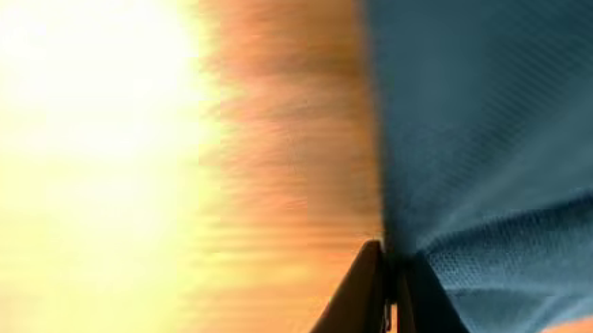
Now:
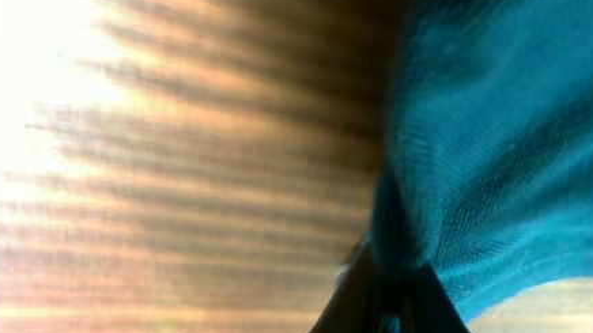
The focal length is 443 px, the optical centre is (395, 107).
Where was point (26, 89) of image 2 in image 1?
[111, 295]
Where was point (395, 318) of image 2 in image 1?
on the gripper
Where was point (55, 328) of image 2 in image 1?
out of view
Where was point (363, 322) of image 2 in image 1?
on the gripper
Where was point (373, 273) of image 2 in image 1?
on the gripper
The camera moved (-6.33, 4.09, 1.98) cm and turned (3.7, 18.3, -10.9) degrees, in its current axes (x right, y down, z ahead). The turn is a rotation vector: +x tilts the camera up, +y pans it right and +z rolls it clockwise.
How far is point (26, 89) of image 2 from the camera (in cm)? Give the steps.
In image 1: (111, 295)
Lens distortion: small
Without the rotation = (111, 295) rotated by (-3.7, -18.3, 10.9) degrees = (-221, 308)
Disparity in x = -221 - 26 = -247 px
Pixels from centre = -221 - 395 = -616 px
Depth = (focal length * move right - pixels from centre * move ahead) / disparity = (443 * (-6.33) - (-616) * 1.98) / (-247) = (-2804.19 - (-1219.68)) / (-247) = -1584.51 / (-247) = 6.4 cm
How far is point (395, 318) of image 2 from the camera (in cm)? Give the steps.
In image 1: it moves with the camera, so can't triangulate
Depth by eye ≈ 7.2 cm
